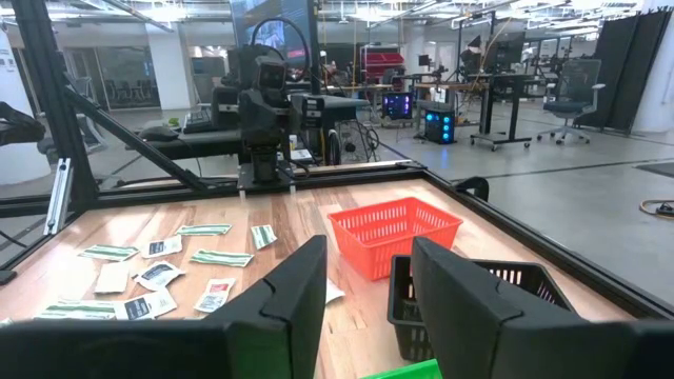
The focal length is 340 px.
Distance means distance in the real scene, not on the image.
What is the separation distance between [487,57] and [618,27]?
178.8cm

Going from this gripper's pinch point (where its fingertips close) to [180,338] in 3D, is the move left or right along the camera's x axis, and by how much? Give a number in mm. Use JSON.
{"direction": "left", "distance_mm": 27}

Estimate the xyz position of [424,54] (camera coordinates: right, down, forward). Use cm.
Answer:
(103.5, -167.6, 417.7)

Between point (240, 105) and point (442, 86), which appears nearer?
point (240, 105)

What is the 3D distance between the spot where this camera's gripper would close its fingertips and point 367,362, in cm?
24.1

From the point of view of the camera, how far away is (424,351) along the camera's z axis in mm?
296

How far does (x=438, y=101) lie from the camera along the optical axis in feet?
13.665

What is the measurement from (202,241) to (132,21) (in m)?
3.954

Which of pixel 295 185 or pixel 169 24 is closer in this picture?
pixel 295 185

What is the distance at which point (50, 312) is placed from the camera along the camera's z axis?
379 millimetres

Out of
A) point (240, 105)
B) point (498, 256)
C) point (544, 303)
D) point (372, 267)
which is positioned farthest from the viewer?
point (240, 105)

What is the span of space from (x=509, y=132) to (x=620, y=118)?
1.390 m

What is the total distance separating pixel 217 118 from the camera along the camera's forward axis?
0.544 metres

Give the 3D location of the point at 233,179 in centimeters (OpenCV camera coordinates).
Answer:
(-24.9, -2.6, 79.2)

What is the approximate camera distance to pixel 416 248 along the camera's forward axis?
100mm

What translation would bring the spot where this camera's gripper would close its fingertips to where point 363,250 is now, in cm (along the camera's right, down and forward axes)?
(1.7, 5.2, 29.6)

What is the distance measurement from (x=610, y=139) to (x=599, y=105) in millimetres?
464

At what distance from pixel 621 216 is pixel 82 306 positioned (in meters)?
3.182

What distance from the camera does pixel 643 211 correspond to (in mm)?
2590

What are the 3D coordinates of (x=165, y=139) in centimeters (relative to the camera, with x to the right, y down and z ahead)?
(-51.2, -15.0, 99.6)

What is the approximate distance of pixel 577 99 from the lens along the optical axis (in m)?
4.126

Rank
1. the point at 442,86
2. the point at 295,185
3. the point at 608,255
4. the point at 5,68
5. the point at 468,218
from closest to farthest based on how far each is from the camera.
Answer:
the point at 468,218
the point at 295,185
the point at 608,255
the point at 5,68
the point at 442,86

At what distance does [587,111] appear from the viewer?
13.450 ft

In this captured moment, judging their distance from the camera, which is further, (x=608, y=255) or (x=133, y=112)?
(x=133, y=112)

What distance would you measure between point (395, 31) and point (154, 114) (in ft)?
9.473

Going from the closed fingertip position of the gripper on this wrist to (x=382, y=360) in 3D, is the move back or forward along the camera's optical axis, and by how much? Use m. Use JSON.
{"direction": "forward", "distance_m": 0.200}

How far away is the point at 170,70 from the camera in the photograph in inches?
142.50
